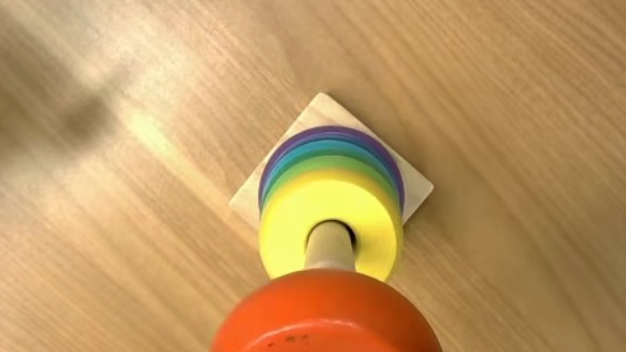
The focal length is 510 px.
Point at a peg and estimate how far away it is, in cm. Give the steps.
Position in the image: (330, 249)
Edge pixels: (306, 243), (353, 246)
Size in the image = √((353 − 306)² + (246 − 243)²) = 47 px
Real size ≈ 1.4 cm
Distance = focal length × real size / size in the image = 510 × 1.4 / 47 = 15.2 cm
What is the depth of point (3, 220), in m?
0.31
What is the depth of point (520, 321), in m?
0.32
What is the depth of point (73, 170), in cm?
30.2
